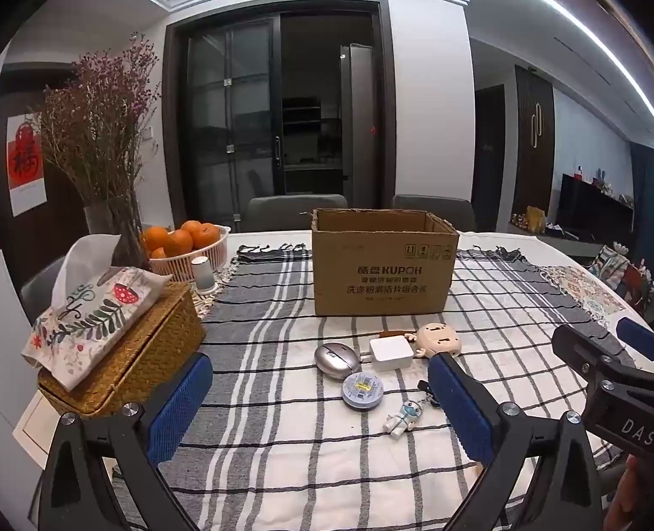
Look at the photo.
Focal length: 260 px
From where this photo was taken, how far away is point column 507, row 211? No need to be exact. Spell it out.
Two hundred fifty centimetres.
How much farther into the scene does point column 471, row 137 lie than point column 404, row 274? No need to be exact. Spell it out.
One hundred six centimetres.
depth from camera for point column 270, row 162
No need to be exact. Spell it out.
One hundred sixty-four centimetres.
Along the viewing direction, how far away is point column 449, row 268? No need to be exact. Spell it out.
Thirty-nine centimetres.
Is it the case that point column 415, row 205 is closer to the camera than point column 311, row 60?
Yep.
If you measured straight from point column 404, row 274 to point column 449, row 268 with a ruler, what would you get? No need to be exact. Spell it out.
Eight centimetres.
Point column 311, row 60 from point column 270, row 162, distance? No need to be exact. Spell it out.
One hundred nineteen centimetres.
